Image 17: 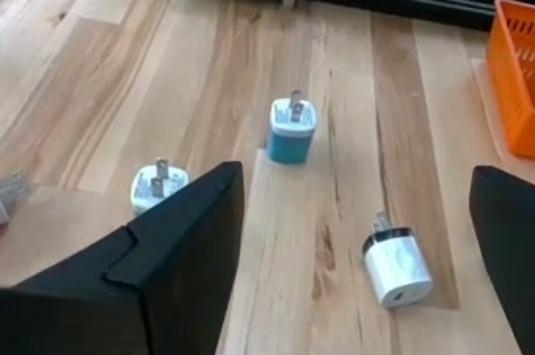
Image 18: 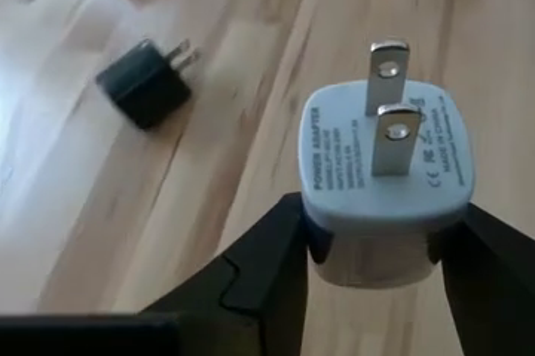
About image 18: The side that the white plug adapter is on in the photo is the right.
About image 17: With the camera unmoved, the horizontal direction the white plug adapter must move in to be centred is left.
